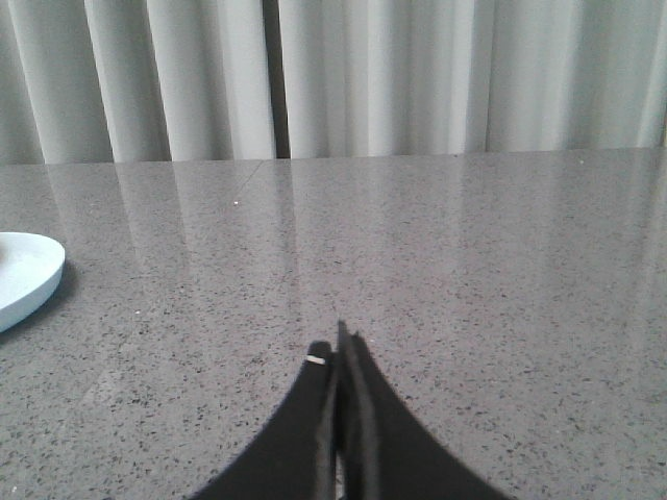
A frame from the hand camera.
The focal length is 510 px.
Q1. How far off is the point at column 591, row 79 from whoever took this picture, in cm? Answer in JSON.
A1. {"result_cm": 69.8}

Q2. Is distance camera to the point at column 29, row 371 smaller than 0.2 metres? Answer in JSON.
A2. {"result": false}

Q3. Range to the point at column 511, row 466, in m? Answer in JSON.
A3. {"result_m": 0.211}

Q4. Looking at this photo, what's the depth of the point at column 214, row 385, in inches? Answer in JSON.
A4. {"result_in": 10.5}

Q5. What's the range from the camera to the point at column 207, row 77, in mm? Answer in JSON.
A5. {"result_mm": 737}

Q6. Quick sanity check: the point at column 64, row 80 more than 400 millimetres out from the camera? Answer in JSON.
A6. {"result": true}

